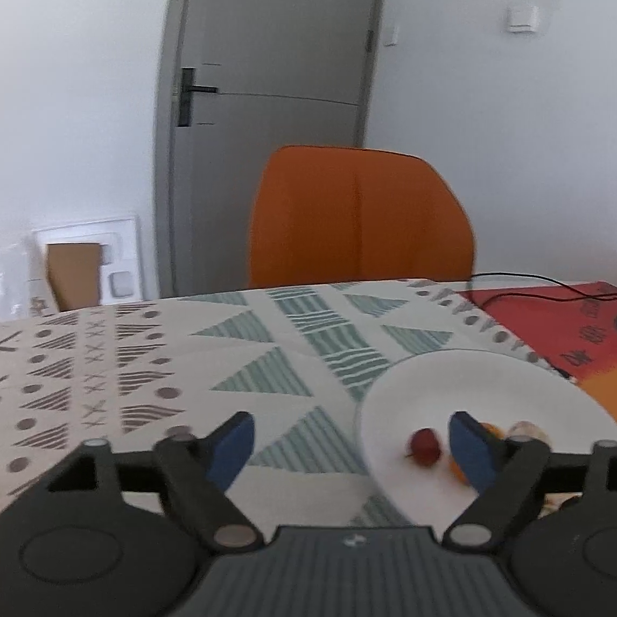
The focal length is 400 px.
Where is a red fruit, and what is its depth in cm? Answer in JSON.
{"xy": [425, 446], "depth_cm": 25.3}
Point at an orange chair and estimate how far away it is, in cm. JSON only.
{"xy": [358, 217], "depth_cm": 78.2}
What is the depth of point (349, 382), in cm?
33.7
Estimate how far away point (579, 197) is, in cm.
81.0
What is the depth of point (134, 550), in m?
0.050
